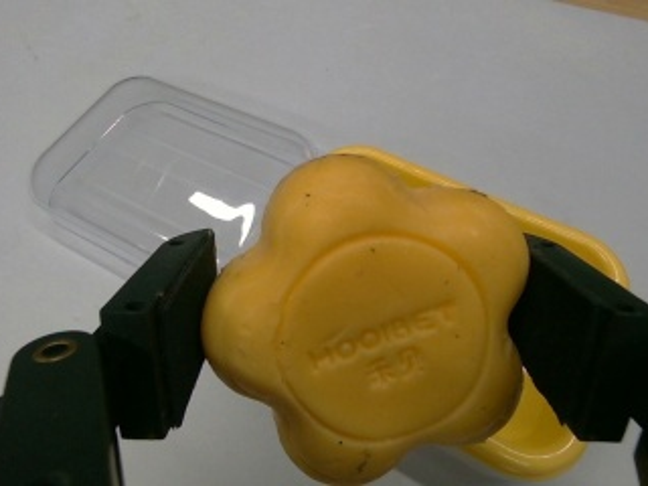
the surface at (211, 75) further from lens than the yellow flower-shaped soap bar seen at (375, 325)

yep

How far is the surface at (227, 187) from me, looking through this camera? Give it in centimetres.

around 22.9 centimetres

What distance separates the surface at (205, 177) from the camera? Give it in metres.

around 0.233 metres

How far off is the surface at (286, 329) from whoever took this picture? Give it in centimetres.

around 7.0 centimetres

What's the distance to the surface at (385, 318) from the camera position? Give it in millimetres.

around 71 millimetres

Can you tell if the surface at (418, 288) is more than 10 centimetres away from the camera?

nope

